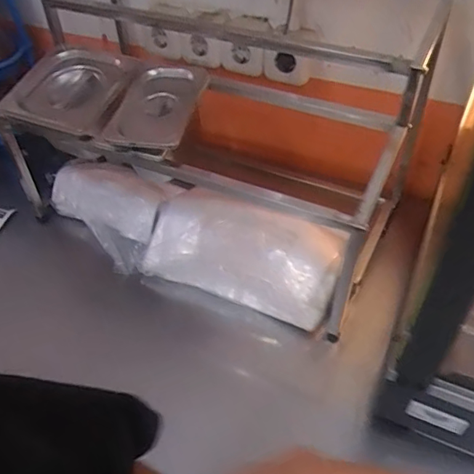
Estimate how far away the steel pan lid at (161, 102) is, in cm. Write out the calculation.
Edge pixels: (101, 137), (206, 72)
Real span ~ 18.4 cm
Apparent span = sqrt((206 - 101)**2 + (137 - 72)**2) = 123 px
Focal length ~ 480 px
Distance = focal length * real span / apparent span = 480 * 18.4 / 123 = 71.8 cm
